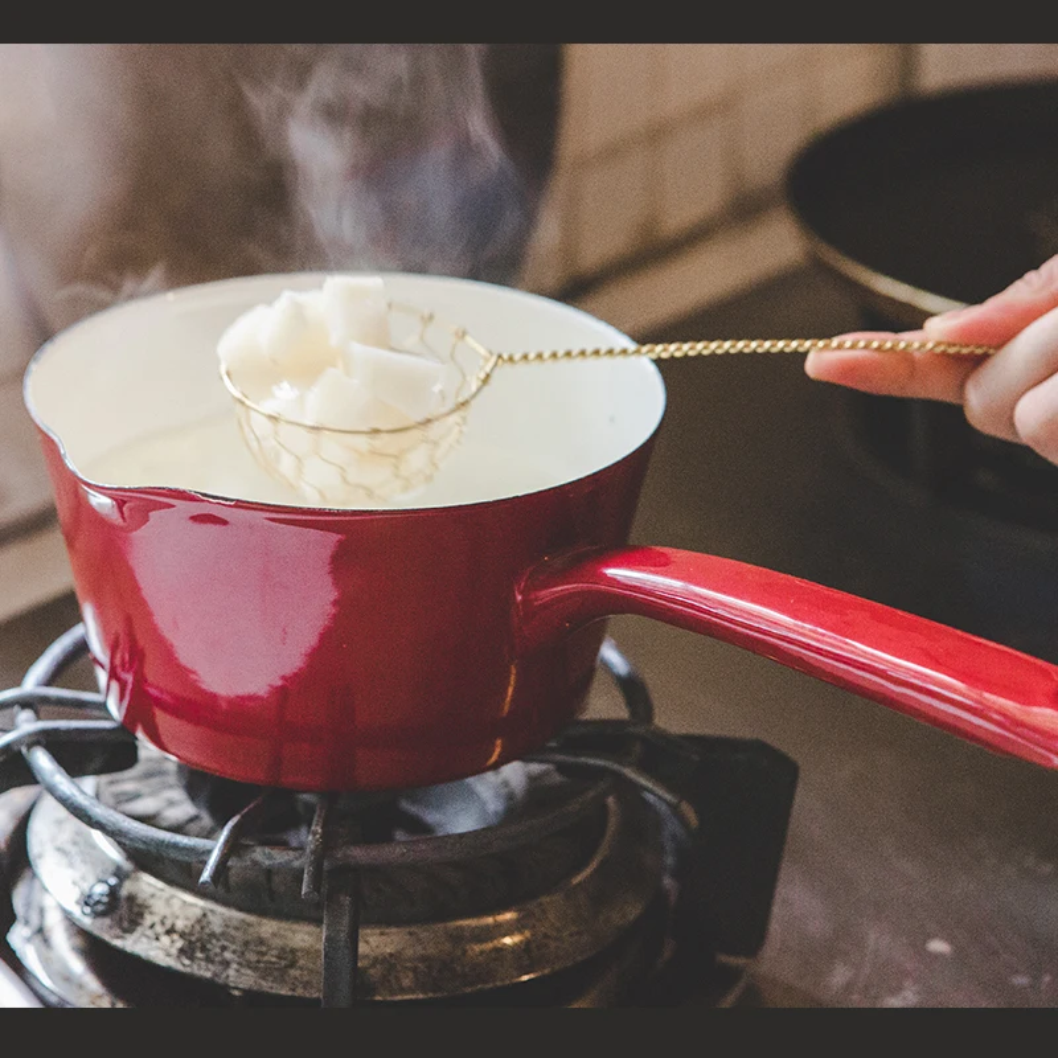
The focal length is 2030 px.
In this photo, of the pot rim and the gold wire strainer, the more distant one is the gold wire strainer.
Taking depth into account, the pot rim seen at (298,507) and the twisted gold strainer handle seen at (750,347) are 0.133 metres apart.
From where the picture was taken, the twisted gold strainer handle seen at (750,347) is about 0.517 metres away.
Judging by eye, pixel (344,623) is 0.466 metres from the camera.
Pixel (614,856) is at a depth of 0.535 metres.
The camera is separated from pixel (53,874) by 0.522 metres.
From where the picture was taken, pixel (61,131) is about 0.654 metres away.
The Euclidean distance from the gold wire strainer seen at (464,376) to pixel (61,131) measures 0.185 metres.
